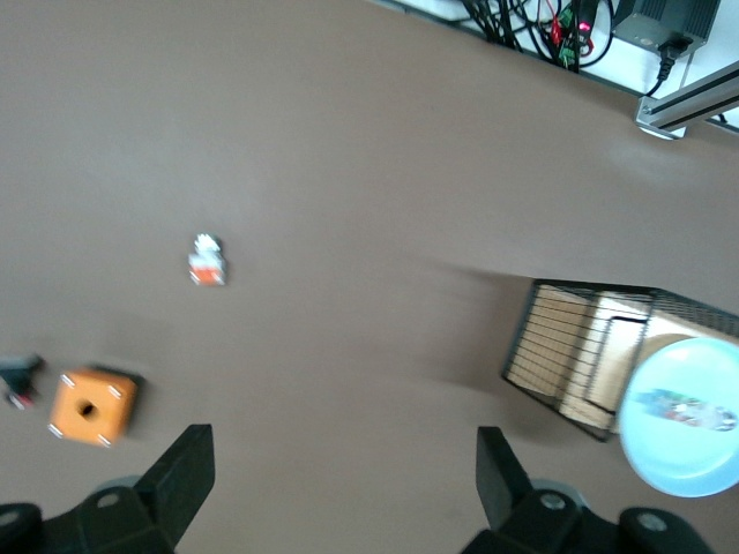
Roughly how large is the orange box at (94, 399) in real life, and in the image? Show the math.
Actual span ≈ 8.7 cm
Edge pixels: (84, 441), (101, 371)
Span in pixels = √((101 - 84)² + (441 - 371)²) = 72 px
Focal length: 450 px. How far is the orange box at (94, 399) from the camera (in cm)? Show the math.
Depth = focal length × actual span / span in pixels = 450 × 8.7 / 72 = 54.4 cm
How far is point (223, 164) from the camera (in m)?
0.62
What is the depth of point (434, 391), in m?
0.66
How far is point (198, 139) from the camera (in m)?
0.61
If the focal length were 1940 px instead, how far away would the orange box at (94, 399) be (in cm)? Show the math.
Depth = focal length × actual span / span in pixels = 1940 × 8.7 / 72 = 234.4 cm
